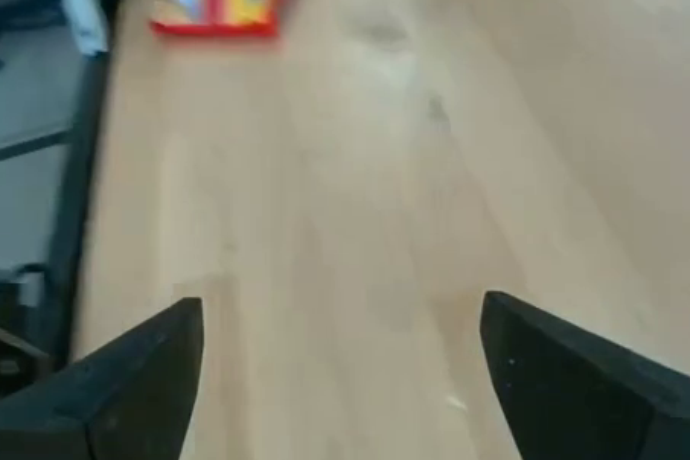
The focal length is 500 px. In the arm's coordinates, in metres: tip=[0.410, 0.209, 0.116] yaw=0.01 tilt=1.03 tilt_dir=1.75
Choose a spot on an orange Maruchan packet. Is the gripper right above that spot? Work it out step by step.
Orange Maruchan packet: at (220, 2)
Spot straight below the gripper: (395, 455)
Gap right in the image ≈ -0.092 m
Gap up in the image ≈ 0.331 m
Image right, in the arm's axes = (cos(yaw), sin(yaw)) = (cos(0.01), sin(0.01)) = (1.000, 0.010)
Image up, in the arm's axes = (-sin(yaw), cos(yaw)) = (-0.010, 1.000)
Move = gap right * image right + gap up * image up = -0.092 * (1.000, 0.010) + 0.331 * (-0.010, 1.000) = (-0.095, 0.330) m
Goal = tip + move = (0.410, 0.209) + (-0.095, 0.330) = (0.315, 0.539) m
Distance to move = sqrt((-0.095)^2 + 0.330^2) = 0.343 m
Lined up (within 0.02 m)? 0.343 >= 0.02, so no
